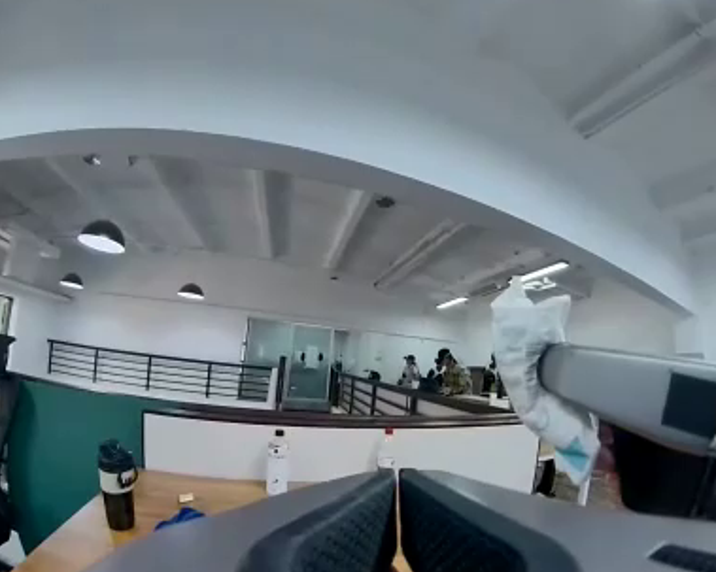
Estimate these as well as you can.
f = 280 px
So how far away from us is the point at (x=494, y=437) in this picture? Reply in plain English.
The point at (x=494, y=437) sits about 1.10 meters away.

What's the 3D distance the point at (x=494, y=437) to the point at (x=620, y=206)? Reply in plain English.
approx 2.50 meters

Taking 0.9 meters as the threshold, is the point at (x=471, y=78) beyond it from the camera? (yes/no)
Yes

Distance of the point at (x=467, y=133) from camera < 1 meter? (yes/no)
No

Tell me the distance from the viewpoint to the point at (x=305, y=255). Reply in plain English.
Roughly 5.90 meters.

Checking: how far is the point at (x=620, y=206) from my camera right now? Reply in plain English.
2.01 meters.

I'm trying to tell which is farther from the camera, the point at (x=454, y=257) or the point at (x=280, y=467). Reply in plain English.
That's the point at (x=454, y=257).

